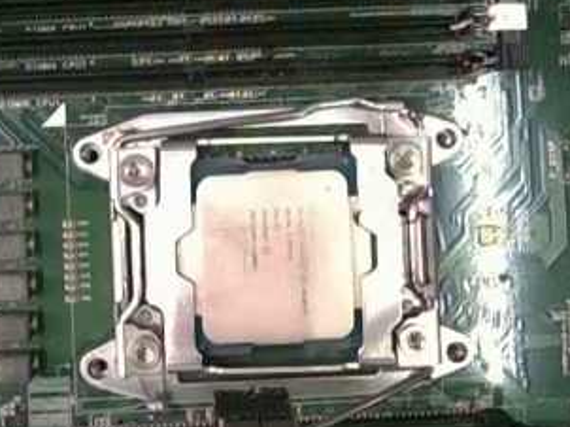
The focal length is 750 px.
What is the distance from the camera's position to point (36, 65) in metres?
0.189

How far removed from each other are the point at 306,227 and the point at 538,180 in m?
0.065

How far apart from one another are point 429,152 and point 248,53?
0.054 meters

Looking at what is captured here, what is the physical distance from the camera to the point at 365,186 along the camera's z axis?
7.68 inches

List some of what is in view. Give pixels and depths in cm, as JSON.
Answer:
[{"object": "metal-framed socket", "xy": [129, 216], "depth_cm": 19.1}, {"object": "cpu", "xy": [274, 259], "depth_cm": 19.2}]

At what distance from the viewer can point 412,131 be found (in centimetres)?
19.9

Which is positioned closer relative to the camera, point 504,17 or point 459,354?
point 504,17

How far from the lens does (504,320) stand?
0.683 ft

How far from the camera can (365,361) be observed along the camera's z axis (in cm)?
19.8

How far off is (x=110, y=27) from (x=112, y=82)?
15 mm

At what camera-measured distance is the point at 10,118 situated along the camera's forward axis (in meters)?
0.190

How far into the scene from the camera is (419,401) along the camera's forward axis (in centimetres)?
20.6

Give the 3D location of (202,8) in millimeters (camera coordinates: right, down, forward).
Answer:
(-21, -54, 191)

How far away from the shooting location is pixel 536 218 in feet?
0.681

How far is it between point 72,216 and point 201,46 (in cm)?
5.6

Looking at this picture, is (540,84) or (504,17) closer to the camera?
(504,17)

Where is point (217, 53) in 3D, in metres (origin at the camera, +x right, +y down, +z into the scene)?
(-0.018, -0.042, 0.194)
